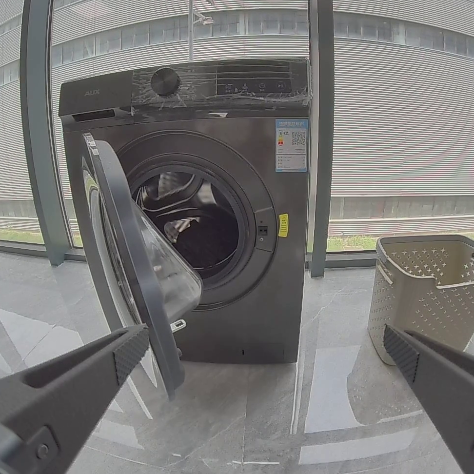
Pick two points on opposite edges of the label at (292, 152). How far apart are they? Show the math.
Physical span ≈ 10.8 cm
Opposite edges: (292, 119), (292, 171)
Span in pixels = 171 - 119 = 52 px
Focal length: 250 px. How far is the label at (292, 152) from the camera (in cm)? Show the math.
Depth = focal length * physical span / span in pixels = 250 * 10.8 / 52 = 51.9 cm
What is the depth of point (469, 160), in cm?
113.0
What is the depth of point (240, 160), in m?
0.52
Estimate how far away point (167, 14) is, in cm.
99.9
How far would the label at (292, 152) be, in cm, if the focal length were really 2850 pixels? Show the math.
Depth = focal length * physical span / span in pixels = 2850 * 10.8 / 52 = 591.9 cm
